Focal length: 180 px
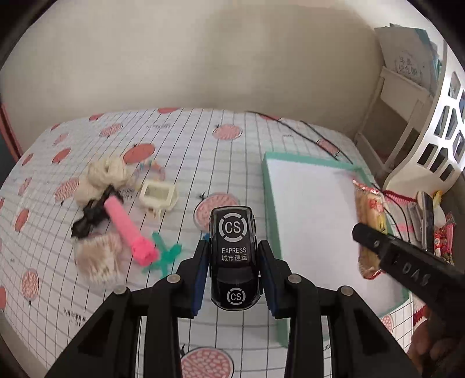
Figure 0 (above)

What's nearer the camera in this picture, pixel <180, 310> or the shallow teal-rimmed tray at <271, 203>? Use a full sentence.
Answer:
Looking at pixel <180, 310> and the shallow teal-rimmed tray at <271, 203>, what sits nearer the lens is pixel <180, 310>.
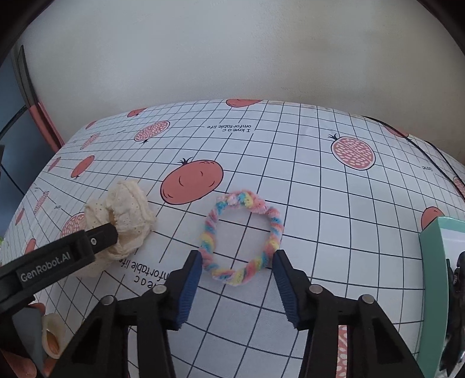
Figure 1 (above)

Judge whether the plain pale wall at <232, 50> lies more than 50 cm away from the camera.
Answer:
no
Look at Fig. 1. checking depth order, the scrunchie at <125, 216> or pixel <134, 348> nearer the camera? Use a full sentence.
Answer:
For the scrunchie at <125, 216> versus pixel <134, 348>, closer to the camera is pixel <134, 348>.
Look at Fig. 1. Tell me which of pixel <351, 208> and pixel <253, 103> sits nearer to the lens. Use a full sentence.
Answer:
Of pixel <253, 103> and pixel <351, 208>, the one nearer the lens is pixel <351, 208>.
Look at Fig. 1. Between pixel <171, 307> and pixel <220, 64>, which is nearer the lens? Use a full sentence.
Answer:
For pixel <220, 64> versus pixel <171, 307>, closer to the camera is pixel <171, 307>.
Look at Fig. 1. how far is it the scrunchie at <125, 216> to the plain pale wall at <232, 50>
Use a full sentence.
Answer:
From the scrunchie at <125, 216> to the plain pale wall at <232, 50> it is 38.2 cm.
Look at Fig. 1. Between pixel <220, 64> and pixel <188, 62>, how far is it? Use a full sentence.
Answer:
The actual distance between pixel <188, 62> and pixel <220, 64> is close to 8.6 cm.
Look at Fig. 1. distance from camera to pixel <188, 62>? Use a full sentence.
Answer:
The photo places pixel <188, 62> at a depth of 36.3 cm.
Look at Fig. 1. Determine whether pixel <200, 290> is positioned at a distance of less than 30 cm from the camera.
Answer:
yes
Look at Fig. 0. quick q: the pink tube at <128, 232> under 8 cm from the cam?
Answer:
no
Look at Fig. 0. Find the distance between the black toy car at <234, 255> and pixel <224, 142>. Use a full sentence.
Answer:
Pixel <224, 142> lies at a distance from the black toy car at <234, 255> of about 30.4 cm.
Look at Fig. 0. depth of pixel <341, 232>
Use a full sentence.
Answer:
The camera is separated from pixel <341, 232> by 24.5 cm.
